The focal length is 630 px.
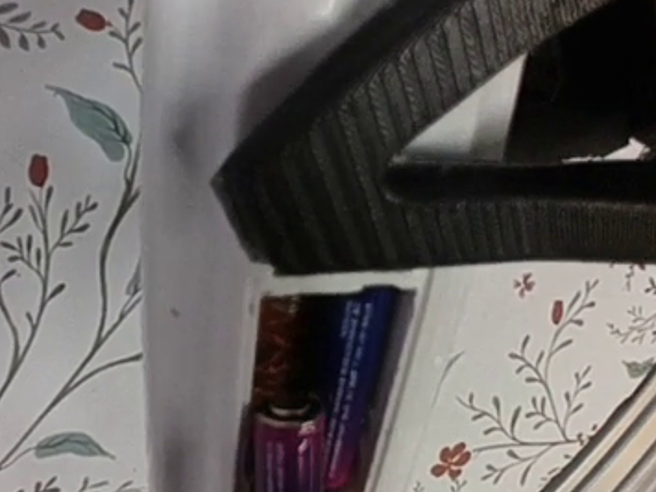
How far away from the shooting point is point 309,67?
63 mm

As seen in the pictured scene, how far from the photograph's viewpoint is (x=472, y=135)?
72 millimetres

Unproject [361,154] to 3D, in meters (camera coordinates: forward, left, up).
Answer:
(0.062, -0.003, 0.009)

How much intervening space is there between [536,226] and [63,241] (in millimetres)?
155

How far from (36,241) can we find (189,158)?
0.135m

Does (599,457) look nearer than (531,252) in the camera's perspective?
No

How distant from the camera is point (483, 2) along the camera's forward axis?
0.055 m

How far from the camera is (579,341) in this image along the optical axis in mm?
276

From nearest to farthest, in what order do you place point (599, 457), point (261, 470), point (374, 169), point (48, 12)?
1. point (374, 169)
2. point (261, 470)
3. point (48, 12)
4. point (599, 457)

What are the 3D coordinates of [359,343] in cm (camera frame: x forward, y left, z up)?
(8.8, -0.4, -1.4)

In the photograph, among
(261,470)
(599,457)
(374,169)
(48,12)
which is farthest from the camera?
(599,457)

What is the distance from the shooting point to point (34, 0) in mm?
168

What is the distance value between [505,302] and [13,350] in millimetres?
188

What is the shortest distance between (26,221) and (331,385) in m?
0.130

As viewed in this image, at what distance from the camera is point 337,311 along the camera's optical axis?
0.085m

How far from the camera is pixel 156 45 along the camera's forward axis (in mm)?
63

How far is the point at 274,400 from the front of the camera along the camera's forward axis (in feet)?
0.282

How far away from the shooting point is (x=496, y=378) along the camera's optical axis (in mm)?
259

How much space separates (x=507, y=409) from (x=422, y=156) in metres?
0.221

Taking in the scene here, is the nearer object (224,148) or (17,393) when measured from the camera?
(224,148)

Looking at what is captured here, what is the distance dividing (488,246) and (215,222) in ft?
0.103

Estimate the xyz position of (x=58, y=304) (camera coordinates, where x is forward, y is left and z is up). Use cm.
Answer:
(18.5, 8.4, -1.9)

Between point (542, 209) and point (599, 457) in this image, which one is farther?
point (599, 457)
